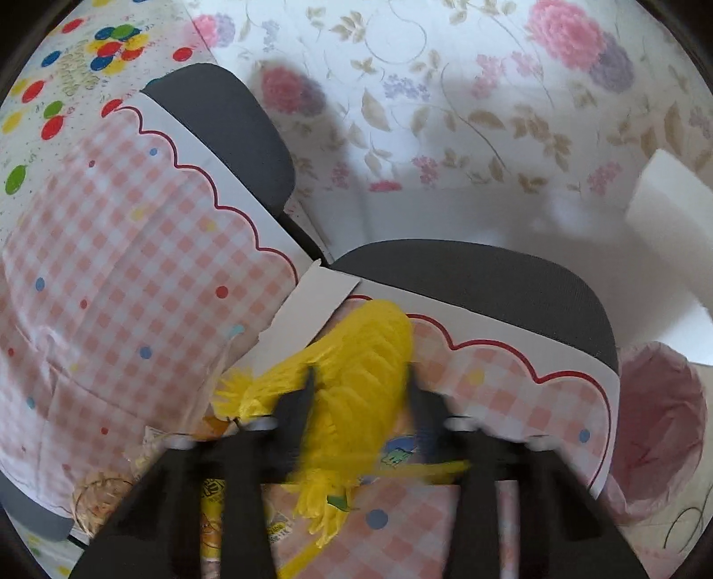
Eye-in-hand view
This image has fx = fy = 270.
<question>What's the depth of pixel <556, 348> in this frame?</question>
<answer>About 16.0 centimeters from the camera.</answer>
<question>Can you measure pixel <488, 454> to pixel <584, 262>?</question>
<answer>Best guess: 52.4 centimeters.</answer>
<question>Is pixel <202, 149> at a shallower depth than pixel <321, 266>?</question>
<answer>Yes.</answer>
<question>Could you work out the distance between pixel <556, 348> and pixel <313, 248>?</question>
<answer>I get 30.9 centimeters.</answer>
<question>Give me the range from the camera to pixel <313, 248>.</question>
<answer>Close to 36.4 centimeters.</answer>
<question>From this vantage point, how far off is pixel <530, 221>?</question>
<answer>About 40.2 centimeters.</answer>
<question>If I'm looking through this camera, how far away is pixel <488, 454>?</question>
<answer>6.3 centimeters.</answer>
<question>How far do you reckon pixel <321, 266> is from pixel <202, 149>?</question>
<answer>Around 21.5 centimeters.</answer>
